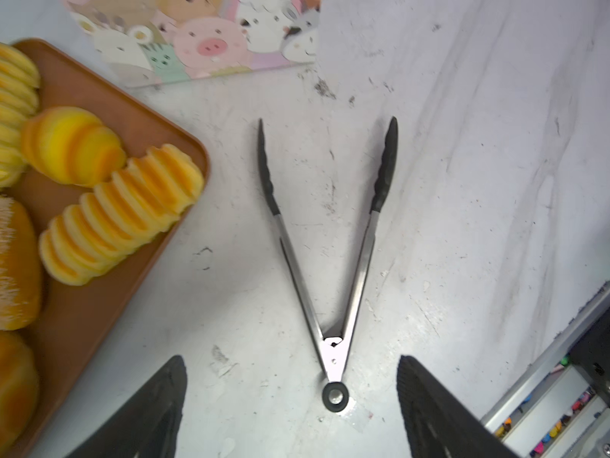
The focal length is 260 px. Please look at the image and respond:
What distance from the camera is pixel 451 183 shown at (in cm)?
27.5

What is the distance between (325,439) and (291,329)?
91mm

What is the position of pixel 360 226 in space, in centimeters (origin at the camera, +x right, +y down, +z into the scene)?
(5.5, -0.2, 26.3)

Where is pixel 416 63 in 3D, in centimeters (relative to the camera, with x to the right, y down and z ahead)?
(12.7, -17.7, 30.0)

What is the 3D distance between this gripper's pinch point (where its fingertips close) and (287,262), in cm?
15.9

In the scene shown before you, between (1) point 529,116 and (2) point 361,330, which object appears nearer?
(2) point 361,330

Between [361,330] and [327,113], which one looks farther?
[327,113]

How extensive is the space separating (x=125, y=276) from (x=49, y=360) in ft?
0.305

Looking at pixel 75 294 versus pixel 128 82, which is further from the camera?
pixel 128 82

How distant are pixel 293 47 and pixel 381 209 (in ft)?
0.599

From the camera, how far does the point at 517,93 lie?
0.975 ft

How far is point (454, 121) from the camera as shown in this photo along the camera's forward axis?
28.8 centimetres

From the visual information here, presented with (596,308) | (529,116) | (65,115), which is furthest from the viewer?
(529,116)

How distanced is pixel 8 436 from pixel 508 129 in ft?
1.749

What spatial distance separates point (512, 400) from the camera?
241 mm

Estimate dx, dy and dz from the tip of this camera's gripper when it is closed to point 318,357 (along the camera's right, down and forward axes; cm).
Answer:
(1.7, 6.1, 14.5)

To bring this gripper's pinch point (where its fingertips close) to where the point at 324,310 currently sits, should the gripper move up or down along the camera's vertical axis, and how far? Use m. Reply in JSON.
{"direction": "down", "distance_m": 0.023}

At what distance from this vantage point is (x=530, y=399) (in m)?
0.243

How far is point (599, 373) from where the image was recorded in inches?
9.56

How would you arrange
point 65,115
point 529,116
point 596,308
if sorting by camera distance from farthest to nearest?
point 529,116
point 596,308
point 65,115

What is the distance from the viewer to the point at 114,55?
0.772ft

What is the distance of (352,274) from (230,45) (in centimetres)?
24.1

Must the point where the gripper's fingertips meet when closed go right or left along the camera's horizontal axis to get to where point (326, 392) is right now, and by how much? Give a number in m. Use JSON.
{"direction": "right", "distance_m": 0.023}

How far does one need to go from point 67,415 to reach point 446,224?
0.391 metres

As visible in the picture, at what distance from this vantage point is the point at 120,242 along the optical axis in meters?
0.214

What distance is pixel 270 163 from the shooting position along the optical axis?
0.271 meters

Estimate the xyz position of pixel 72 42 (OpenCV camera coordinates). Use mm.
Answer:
(-273, -204, 287)
